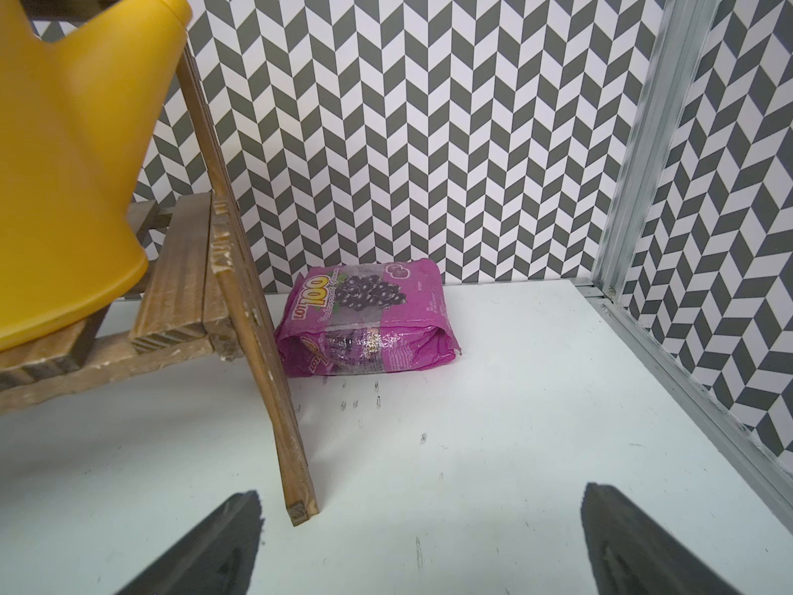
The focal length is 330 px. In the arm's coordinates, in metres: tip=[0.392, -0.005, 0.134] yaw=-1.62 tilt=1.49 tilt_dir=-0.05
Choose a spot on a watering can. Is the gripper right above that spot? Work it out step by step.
Watering can: pixel (10, 180)
Going straight down, the gripper lands: below the picture
Error right in the picture ≈ -0.120 m
Error up in the picture ≈ 0.049 m
Picture right, in the arm's axes = (cos(yaw), sin(yaw)) = (cos(-1.62), sin(-1.62)) = (-0.049, -0.999)
Picture up, in the arm's axes = (-sin(yaw), cos(yaw)) = (0.999, -0.049)
Move = error right * picture right + error up * picture up = -0.120 * (-0.049, -0.999) + 0.049 * (0.999, -0.049) = (0.055, 0.117) m
New position = tip + move = (0.392, -0.005) + (0.055, 0.117) = (0.447, 0.112) m
Distance to move = sqrt(0.055^2 + 0.117^2) = 0.129 m
Lined up (within 0.02 m)? 0.129 >= 0.02, so no
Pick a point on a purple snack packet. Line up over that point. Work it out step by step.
Purple snack packet: pixel (360, 319)
Going straight down, the gripper lands: below the picture
Error right in the picture ≈ -0.039 m
Error up in the picture ≈ 0.204 m
Picture right, in the arm's axes = (cos(yaw), sin(yaw)) = (cos(-1.62), sin(-1.62)) = (-0.049, -0.999)
Picture up, in the arm's axes = (-sin(yaw), cos(yaw)) = (0.999, -0.049)
Move = error right * picture right + error up * picture up = -0.039 * (-0.049, -0.999) + 0.204 * (0.999, -0.049) = (0.206, 0.029) m
New position = tip + move = (0.392, -0.005) + (0.206, 0.029) = (0.598, 0.024) m
Distance to move = sqrt(0.206^2 + 0.029^2) = 0.208 m
Already lined up (within 0.02 m)? 0.208 >= 0.02, so no
